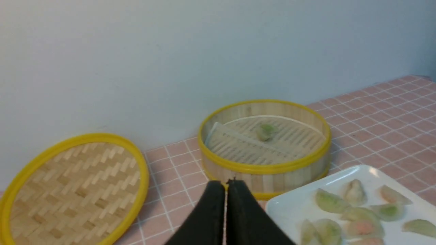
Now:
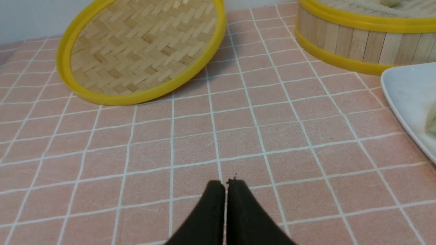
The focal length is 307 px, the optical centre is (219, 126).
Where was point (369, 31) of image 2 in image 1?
[251, 174]
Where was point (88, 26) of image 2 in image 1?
[23, 189]
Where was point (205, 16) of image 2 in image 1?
[131, 169]
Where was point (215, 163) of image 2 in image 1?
out of view
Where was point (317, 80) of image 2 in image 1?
hidden
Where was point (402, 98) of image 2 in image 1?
[281, 221]
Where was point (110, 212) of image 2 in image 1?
out of view
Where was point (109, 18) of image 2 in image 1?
[42, 178]
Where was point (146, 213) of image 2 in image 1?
out of view
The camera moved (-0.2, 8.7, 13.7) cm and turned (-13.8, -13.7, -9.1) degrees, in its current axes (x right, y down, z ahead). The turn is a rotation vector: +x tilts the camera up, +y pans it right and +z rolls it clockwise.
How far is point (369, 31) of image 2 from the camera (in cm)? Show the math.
Same point in image 1: (251, 174)
Lens distortion: small
With the camera's turn undone = (251, 174) rotated by (13.8, 13.7, 9.1) degrees = (325, 111)
Parallax in y = 111 - 31 = 80 px
Pixels from centre = 111 - 126 = -15 px
Depth = (focal length * move down - pixels from centre * move ahead) / parallax = (307 * 8.7 - (-15) * 13.7) / 80 = (2670.9 - (-205.5)) / 80 = 2876.4 / 80 = 36.0 cm
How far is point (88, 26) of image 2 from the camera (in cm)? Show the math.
Same point in image 1: (23, 189)
Lens distortion: small
With the camera's turn undone = (23, 189) rotated by (13.8, 13.7, 9.1) degrees = (114, 89)
Parallax in y = 89 - 26 = 63 px
Pixels from centre = 89 - 126 = -37 px
Depth = (focal length * move down - pixels from centre * move ahead) / parallax = (307 * 8.7 - (-37) * 13.7) / 63 = (2670.9 - (-506.9)) / 63 = 3177.8 / 63 = 50.4 cm
